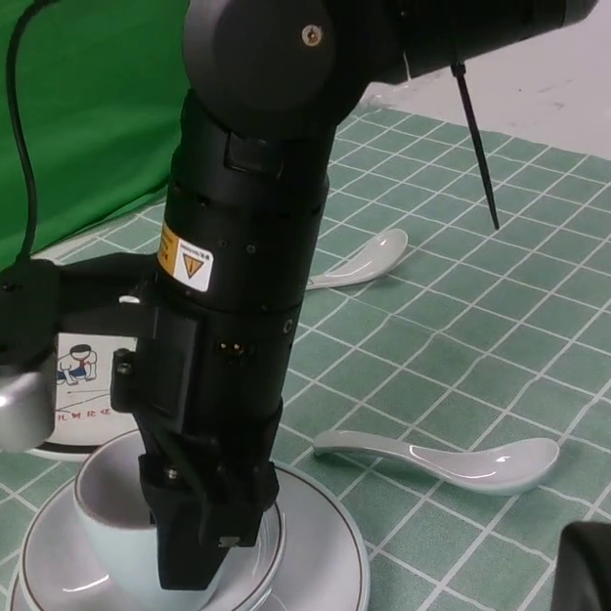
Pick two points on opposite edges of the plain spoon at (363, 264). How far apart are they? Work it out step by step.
Real span ≈ 7.2 cm
Endpoints: (330, 287), (407, 236)
Span in the image = sqrt((407 - 330)^2 + (287 - 236)^2) = 92 px
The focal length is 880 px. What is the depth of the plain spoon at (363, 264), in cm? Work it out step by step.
Distance = focal length * real span / span in the image = 880 * 7.2 / 92 = 68.9 cm
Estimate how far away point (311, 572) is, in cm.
45.7
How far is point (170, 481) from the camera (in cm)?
34.8
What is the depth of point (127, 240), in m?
0.776
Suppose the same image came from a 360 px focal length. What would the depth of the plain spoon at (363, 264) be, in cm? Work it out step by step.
Distance = focal length * real span / span in the image = 360 * 7.2 / 92 = 28.2 cm
